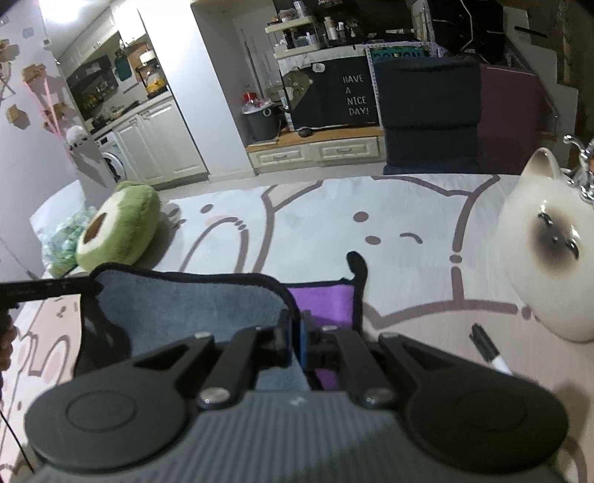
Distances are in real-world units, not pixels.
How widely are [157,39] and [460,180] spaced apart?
2202mm

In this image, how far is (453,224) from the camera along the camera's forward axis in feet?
0.929

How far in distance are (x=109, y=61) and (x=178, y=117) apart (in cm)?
150.2

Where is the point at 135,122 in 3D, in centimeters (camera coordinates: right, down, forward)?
(-146.0, -118.2, 198.4)

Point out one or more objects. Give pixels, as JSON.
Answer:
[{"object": "white ceramic cat", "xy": [550, 253]}, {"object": "towel", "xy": [186, 301]}]

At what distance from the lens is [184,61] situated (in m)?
1.526

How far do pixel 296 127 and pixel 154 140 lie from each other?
1304mm

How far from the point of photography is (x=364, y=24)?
1.365 m

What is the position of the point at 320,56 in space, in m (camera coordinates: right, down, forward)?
(0.153, -1.272, 1.456)

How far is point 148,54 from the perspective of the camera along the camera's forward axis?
60.67 inches

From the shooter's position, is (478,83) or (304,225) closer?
(304,225)

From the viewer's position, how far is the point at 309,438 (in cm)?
4.4

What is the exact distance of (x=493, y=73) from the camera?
36.91 inches

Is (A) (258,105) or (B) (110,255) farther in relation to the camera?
(A) (258,105)

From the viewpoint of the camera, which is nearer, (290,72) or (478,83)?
(478,83)

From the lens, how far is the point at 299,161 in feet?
6.561

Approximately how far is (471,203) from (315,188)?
0.736 feet

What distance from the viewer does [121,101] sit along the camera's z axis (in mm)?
2308
